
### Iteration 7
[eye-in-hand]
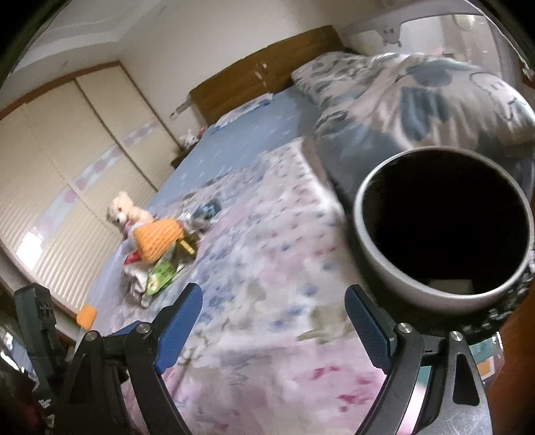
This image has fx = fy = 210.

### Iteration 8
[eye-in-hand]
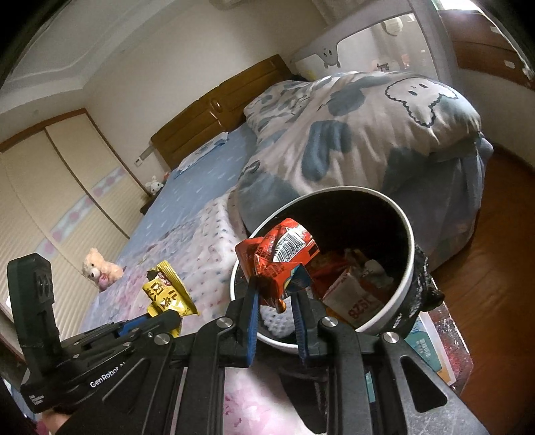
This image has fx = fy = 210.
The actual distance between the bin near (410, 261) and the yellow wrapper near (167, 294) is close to 21.5 centimeters.
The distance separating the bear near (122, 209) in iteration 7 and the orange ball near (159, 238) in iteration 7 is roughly 52.0 centimeters.
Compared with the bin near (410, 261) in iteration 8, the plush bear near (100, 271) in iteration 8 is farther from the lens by 47.9 centimeters.
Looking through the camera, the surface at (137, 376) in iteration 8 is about 4.5 centimeters away.
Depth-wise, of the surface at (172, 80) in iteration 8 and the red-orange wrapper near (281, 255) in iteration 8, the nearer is the red-orange wrapper near (281, 255) in iteration 8.
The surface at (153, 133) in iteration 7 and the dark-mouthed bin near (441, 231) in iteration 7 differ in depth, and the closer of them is the dark-mouthed bin near (441, 231) in iteration 7.
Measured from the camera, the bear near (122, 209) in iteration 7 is 61.5 centimeters away.
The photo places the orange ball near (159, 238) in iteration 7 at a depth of 27.7 centimeters.
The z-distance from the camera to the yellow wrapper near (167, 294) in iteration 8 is 17.1 centimeters.
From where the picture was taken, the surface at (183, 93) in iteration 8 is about 183.8 centimeters away.
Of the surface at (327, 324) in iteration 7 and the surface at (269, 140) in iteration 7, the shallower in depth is the surface at (327, 324) in iteration 7.
